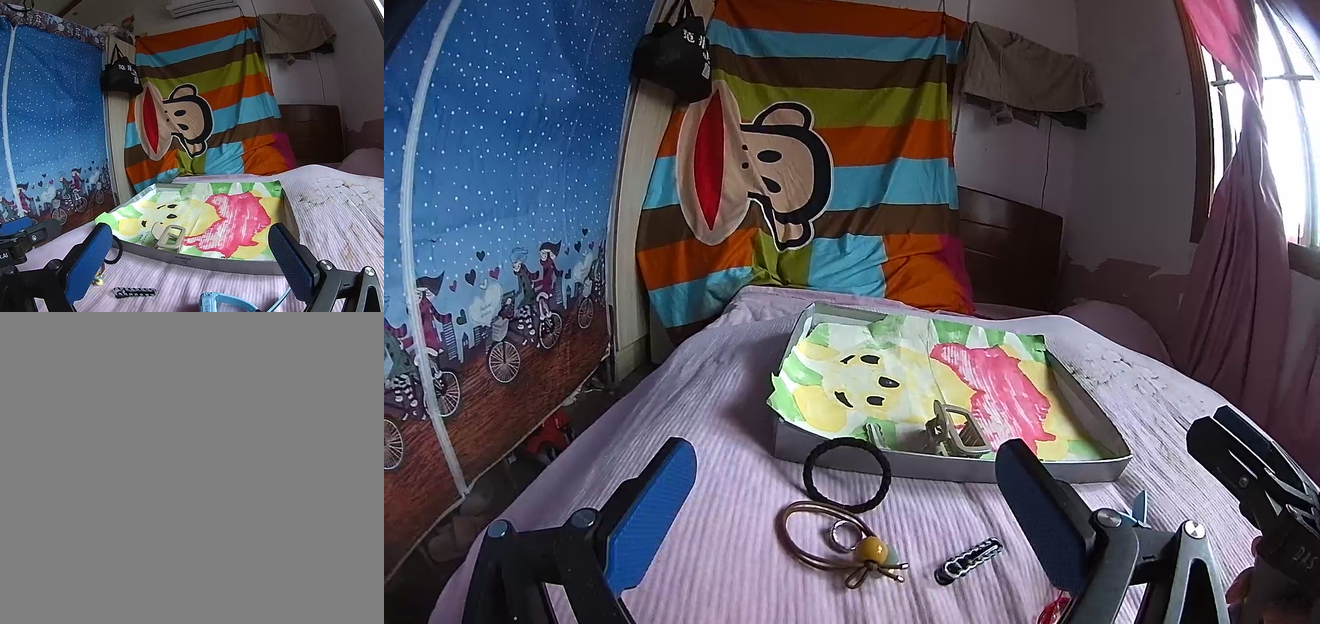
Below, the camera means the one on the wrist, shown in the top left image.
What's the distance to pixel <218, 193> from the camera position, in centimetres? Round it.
45 centimetres
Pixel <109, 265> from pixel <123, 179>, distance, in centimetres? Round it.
129 centimetres
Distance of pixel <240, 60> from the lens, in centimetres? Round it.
153 centimetres
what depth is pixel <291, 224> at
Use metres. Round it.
0.28 metres
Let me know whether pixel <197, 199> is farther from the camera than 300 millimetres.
Yes
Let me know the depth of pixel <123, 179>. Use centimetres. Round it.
145 centimetres
